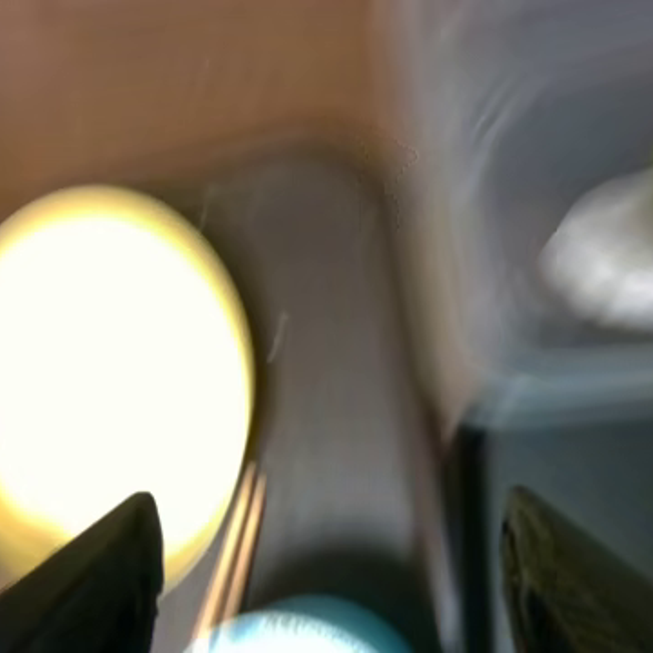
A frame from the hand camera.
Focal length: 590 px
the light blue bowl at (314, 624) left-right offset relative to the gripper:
2 millimetres left
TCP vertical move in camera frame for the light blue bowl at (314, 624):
down
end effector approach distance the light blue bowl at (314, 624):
85 millimetres
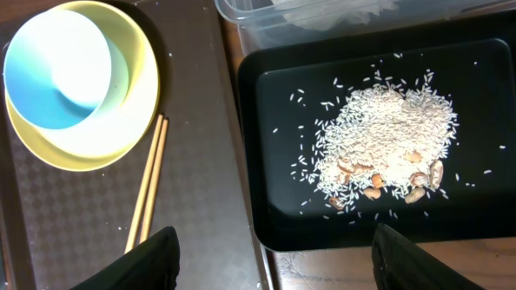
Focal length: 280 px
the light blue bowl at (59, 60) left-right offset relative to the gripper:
241 millimetres left
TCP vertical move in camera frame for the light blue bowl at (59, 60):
up
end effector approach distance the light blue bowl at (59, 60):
256 millimetres
